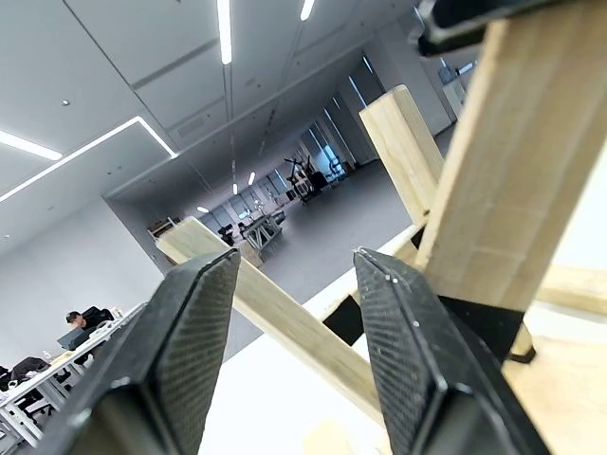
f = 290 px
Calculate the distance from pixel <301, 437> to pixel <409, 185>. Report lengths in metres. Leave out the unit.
0.273
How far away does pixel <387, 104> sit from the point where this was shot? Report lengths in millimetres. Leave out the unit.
221
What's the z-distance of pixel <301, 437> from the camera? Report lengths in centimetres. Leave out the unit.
29.9
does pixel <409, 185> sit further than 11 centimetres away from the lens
yes
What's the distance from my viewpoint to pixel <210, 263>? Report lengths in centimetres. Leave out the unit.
8.0
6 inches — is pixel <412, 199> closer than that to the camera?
no
